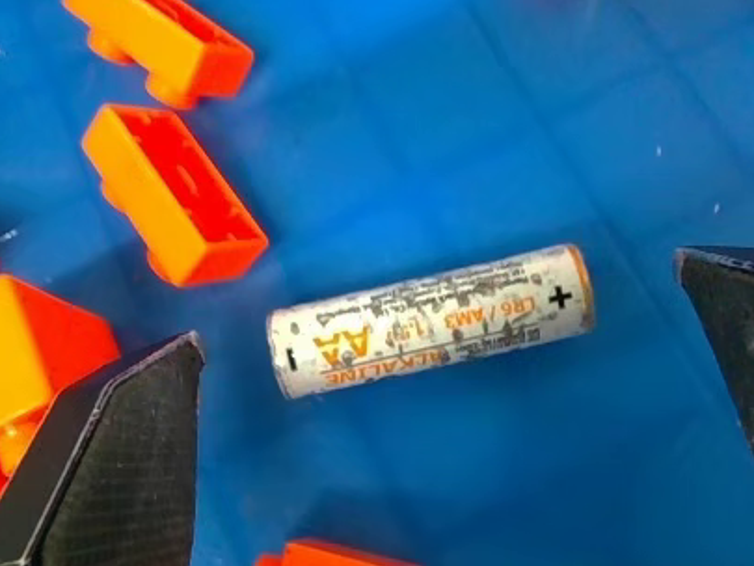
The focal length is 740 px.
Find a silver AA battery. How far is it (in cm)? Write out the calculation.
Pixel: (430, 321)
Edge pixels: (273, 358), (590, 285)
Span in pixels = sqrt((590 - 273)^2 + (358 - 285)^2) = 325 px
Actual span ≈ 4.7 cm
Depth = focal length * actual span / span in pixels = 740 * 4.7 / 325 = 10.7 cm
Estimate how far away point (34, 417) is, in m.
0.092
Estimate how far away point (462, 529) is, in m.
0.110
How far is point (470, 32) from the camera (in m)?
0.134
